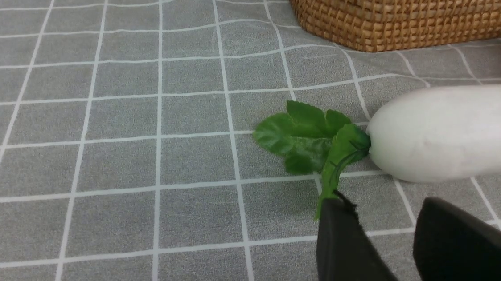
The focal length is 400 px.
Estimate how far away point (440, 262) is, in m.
0.105
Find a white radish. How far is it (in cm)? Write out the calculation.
Pixel: (439, 130)
Endpoints: (437, 87), (441, 181)
Size in pixels = sqrt((441 - 437)^2 + (181 - 87)^2) = 94 px
Actual size ≈ 5.3 cm
Distance from the camera = focal length * actual size / size in pixels = 400 * 5.3 / 94 = 22.6 cm
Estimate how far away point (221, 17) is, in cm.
36.9
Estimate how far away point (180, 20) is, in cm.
36.4
